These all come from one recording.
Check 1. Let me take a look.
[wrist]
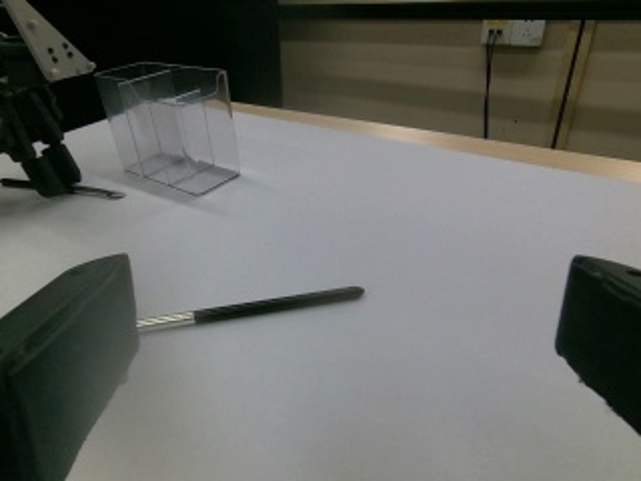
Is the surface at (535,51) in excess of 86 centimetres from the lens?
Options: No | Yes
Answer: Yes
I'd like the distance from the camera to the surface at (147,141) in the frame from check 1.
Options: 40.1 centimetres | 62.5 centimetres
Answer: 40.1 centimetres
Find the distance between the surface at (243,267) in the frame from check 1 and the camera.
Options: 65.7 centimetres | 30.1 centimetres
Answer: 30.1 centimetres
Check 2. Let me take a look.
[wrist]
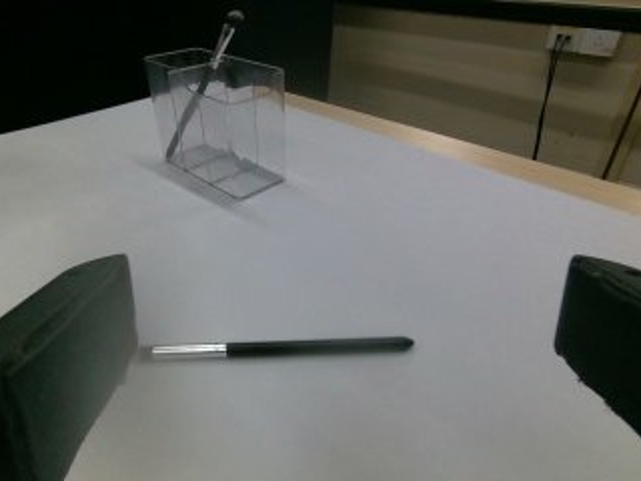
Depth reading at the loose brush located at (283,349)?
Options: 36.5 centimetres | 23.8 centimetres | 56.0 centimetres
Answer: 23.8 centimetres
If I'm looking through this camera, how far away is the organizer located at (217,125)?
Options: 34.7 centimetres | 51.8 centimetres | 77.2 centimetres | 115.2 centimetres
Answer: 34.7 centimetres
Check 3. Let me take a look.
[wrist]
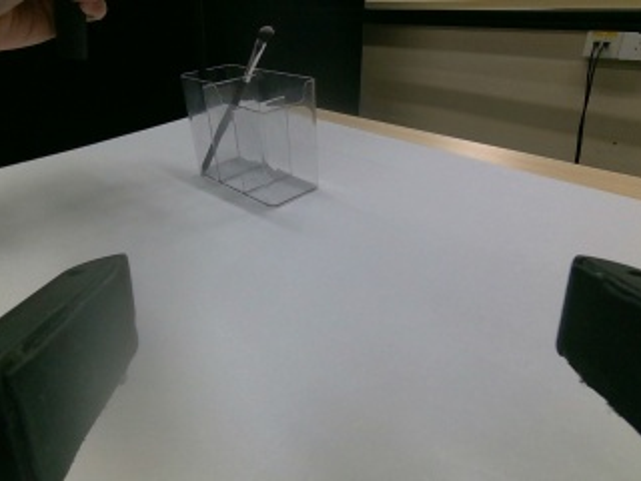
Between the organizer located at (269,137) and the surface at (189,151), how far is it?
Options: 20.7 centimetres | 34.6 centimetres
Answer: 20.7 centimetres
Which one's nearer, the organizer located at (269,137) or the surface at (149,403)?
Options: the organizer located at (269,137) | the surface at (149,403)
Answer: the surface at (149,403)
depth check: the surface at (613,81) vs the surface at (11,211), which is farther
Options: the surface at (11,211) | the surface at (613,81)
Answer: the surface at (613,81)
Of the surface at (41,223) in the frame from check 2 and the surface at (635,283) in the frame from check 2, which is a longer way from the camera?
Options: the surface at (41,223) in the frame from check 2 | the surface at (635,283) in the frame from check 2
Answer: the surface at (41,223) in the frame from check 2
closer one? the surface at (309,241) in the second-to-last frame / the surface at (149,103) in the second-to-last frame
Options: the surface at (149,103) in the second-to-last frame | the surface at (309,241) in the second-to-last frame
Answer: the surface at (309,241) in the second-to-last frame
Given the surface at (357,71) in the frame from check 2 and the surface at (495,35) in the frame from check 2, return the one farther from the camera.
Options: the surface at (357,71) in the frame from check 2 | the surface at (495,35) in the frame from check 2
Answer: the surface at (357,71) in the frame from check 2
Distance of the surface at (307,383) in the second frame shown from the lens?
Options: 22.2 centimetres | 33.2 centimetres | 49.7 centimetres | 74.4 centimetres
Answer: 22.2 centimetres
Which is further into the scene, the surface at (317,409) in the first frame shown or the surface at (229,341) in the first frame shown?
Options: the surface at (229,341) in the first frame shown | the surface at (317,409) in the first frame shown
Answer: the surface at (229,341) in the first frame shown
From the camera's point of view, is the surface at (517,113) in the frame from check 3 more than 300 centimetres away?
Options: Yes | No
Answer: No
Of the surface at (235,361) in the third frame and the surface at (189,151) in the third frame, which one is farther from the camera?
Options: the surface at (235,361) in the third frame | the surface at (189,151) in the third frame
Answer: the surface at (189,151) in the third frame
